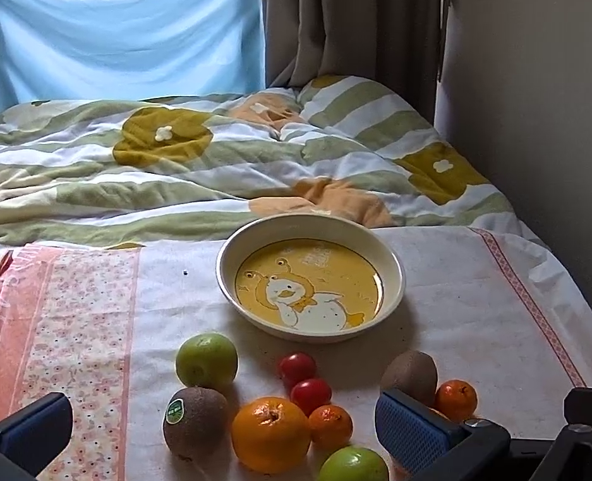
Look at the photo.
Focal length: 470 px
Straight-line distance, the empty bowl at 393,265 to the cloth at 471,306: 11cm.
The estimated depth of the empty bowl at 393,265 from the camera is 52cm.
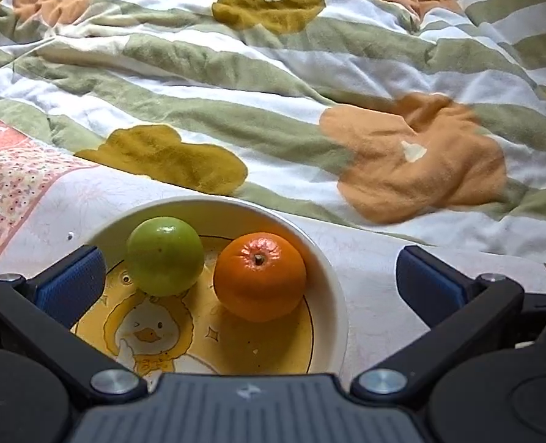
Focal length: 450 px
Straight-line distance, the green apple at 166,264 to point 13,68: 85cm.
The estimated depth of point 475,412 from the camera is 5cm.
